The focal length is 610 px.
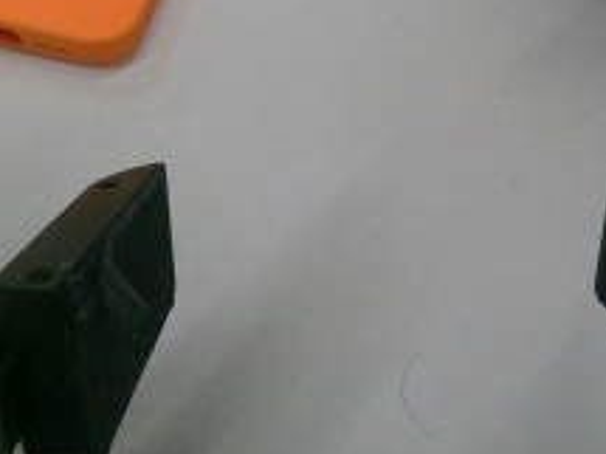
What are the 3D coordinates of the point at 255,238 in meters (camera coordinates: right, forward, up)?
(-0.013, 0.165, -0.003)

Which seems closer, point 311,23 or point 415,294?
point 415,294

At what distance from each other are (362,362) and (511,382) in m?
0.040

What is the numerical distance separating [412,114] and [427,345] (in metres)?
0.079

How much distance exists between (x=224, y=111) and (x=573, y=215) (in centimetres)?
11.4

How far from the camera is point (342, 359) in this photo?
152mm

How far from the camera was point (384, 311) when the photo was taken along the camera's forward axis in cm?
16.1

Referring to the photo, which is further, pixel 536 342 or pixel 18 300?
pixel 536 342

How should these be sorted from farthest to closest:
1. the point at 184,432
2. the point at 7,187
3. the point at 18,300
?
1. the point at 7,187
2. the point at 184,432
3. the point at 18,300

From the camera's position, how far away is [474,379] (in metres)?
0.156

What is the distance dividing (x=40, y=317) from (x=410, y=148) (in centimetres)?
14.4

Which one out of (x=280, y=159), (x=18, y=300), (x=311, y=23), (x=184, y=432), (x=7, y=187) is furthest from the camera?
(x=311, y=23)

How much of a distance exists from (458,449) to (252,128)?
10.5 centimetres

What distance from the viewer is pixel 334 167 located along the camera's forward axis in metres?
0.181

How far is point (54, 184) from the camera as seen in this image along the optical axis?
162mm

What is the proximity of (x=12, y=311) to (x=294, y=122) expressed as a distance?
0.432 ft

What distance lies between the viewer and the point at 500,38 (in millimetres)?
227

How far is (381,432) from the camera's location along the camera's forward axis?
0.145 m

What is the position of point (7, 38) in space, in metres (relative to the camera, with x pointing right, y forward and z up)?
(-0.086, 0.177, 0.055)

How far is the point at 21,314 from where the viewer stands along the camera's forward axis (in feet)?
0.216

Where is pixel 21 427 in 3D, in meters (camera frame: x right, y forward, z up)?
(-0.031, 0.069, -0.022)

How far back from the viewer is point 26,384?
0.068 metres

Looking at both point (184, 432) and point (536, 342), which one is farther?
point (536, 342)
